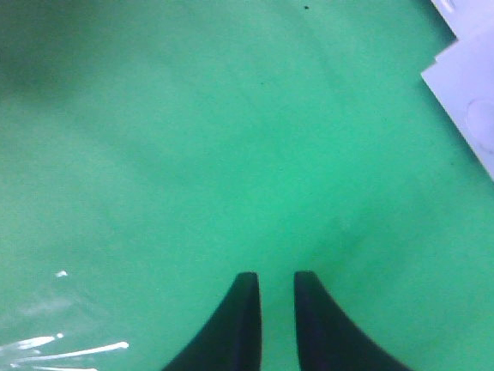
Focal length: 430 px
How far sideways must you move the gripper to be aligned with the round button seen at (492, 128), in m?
Right: 0.118 m.
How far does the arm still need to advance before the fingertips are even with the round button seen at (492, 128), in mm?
120 mm.
